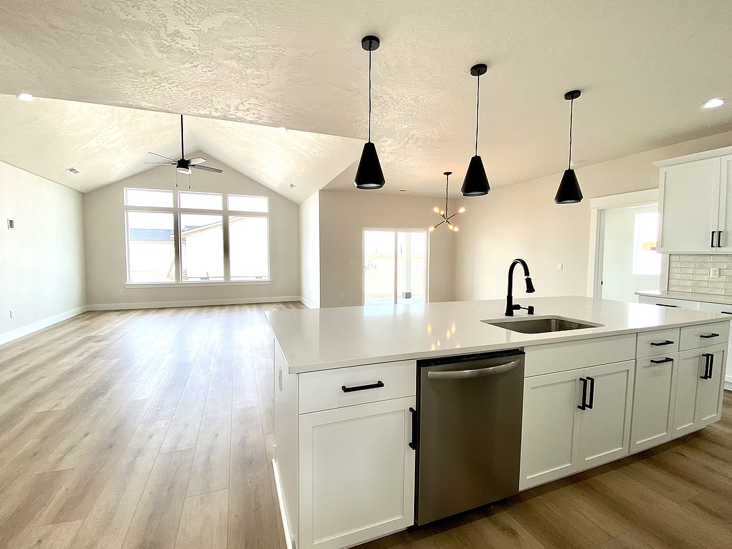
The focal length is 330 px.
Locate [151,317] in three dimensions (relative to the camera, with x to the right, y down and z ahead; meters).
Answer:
(-4.42, 0.89, 6.63)

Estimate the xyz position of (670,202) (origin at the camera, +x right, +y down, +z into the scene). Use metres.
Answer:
(3.18, -0.75, 3.54)

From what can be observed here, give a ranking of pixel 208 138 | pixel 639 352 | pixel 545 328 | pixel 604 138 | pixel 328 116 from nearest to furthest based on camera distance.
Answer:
pixel 639 352 < pixel 545 328 < pixel 328 116 < pixel 604 138 < pixel 208 138

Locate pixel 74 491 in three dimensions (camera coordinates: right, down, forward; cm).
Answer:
(-161, 120, 176)

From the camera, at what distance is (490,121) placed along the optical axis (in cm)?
319

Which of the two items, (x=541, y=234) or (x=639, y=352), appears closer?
(x=639, y=352)

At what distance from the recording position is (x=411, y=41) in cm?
195

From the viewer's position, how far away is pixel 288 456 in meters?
1.48

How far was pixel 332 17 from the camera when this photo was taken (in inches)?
68.6

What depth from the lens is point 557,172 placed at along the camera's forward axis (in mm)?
5177

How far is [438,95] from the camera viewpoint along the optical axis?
267 centimetres

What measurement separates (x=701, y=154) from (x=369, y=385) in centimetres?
406

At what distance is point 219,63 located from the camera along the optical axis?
214 cm

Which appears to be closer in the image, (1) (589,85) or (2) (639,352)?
(2) (639,352)

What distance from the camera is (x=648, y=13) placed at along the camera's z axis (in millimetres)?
1756

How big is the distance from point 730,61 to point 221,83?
344cm

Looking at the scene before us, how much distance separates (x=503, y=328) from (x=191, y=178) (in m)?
8.34

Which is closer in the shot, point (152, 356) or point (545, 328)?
point (545, 328)

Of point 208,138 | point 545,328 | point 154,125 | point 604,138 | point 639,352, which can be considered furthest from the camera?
point 208,138

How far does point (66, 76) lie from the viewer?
2.26m

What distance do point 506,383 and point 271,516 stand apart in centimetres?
135

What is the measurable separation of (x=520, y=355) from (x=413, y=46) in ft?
6.14

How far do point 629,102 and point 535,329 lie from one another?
2.11m
